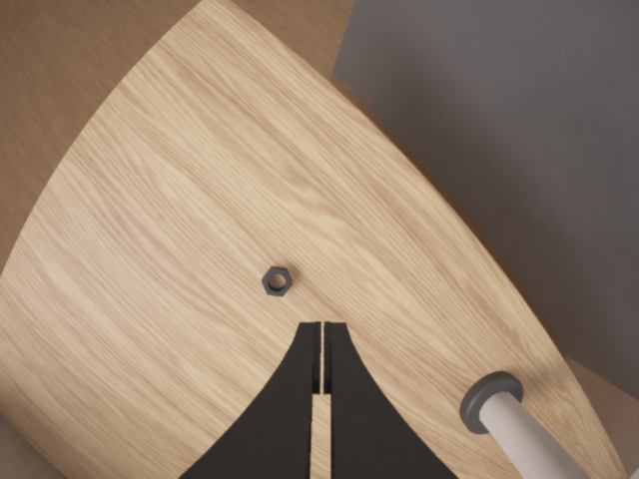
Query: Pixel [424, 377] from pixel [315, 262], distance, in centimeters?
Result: 18.6 centimeters
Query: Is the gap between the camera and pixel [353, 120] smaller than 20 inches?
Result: yes
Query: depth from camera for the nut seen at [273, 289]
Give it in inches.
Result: 12.1 inches
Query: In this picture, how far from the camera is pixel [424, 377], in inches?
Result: 13.6 inches
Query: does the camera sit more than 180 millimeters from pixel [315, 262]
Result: yes
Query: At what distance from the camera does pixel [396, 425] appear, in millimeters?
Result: 61 millimeters
